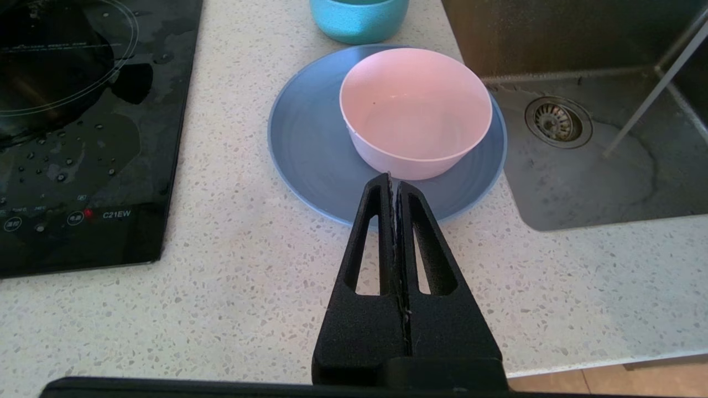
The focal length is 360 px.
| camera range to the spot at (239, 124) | 13.2 inches. |
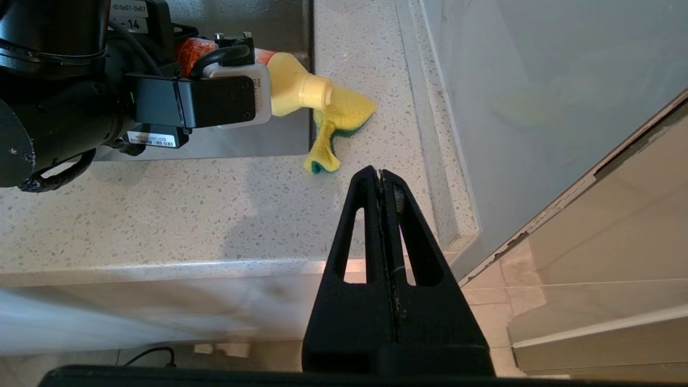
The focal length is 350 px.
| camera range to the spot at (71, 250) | 11.4 inches. |
